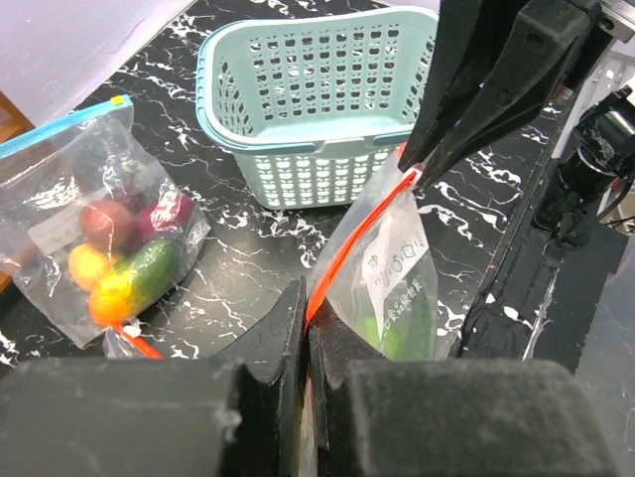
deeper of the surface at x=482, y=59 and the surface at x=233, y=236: surface at x=233, y=236
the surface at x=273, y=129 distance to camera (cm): 60.2
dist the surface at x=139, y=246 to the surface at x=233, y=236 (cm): 12.2
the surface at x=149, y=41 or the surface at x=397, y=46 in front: surface at x=397, y=46
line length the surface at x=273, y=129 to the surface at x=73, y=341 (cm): 39.1
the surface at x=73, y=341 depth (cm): 43.4
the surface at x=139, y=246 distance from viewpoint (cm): 46.7
